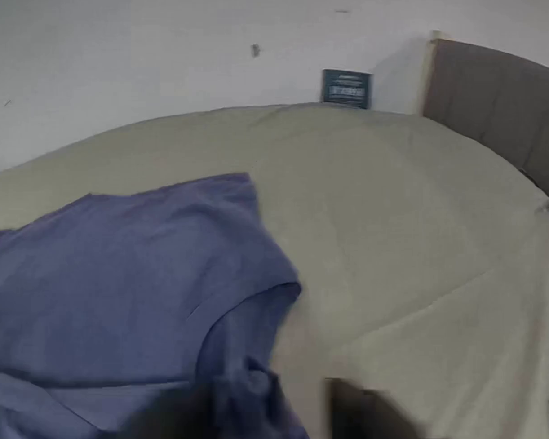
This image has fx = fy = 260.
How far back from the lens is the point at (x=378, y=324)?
16.9 cm
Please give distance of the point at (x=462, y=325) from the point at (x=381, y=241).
11.2 cm
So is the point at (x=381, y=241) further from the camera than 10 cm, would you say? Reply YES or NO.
YES
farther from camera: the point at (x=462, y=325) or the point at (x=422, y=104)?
the point at (x=422, y=104)
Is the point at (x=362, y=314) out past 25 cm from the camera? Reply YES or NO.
NO
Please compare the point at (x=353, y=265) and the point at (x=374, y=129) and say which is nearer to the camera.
the point at (x=353, y=265)
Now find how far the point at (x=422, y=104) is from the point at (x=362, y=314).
89.6 cm
